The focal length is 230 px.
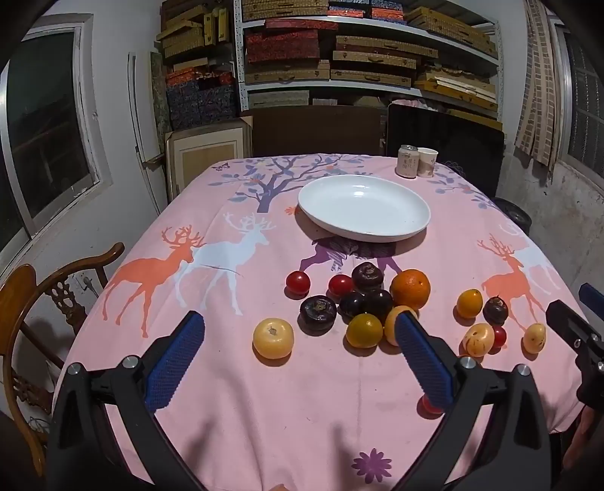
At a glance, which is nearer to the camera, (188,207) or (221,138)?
(188,207)

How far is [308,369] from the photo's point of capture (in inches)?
8.26

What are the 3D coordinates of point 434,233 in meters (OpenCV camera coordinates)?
(0.259, -0.029, 0.387)

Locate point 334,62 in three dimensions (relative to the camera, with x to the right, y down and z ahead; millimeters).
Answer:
(224, -1167, 1098)

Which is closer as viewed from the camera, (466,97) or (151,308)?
(151,308)

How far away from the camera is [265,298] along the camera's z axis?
286 mm

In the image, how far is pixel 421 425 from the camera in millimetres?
145

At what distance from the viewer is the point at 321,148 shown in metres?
1.40

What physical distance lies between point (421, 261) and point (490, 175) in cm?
168.7

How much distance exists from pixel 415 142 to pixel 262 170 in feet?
3.67

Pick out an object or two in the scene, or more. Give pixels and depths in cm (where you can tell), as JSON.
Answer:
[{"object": "wooden chair", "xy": [30, 300]}, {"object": "pink deer tablecloth", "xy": [226, 264], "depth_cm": 33.5}, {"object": "drink can", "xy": [408, 161], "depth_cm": 58.1}, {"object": "paper cup", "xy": [427, 162], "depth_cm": 58.4}, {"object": "white plate", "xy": [364, 208], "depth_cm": 45.3}]

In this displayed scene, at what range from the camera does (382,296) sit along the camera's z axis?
22.9 centimetres

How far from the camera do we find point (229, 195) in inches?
20.88

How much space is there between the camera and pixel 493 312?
0.22 meters

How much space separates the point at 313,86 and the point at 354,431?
63.42 inches

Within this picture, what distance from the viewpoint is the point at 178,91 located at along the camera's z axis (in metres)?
1.25

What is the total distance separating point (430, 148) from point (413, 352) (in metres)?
1.57

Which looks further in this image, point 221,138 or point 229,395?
point 221,138
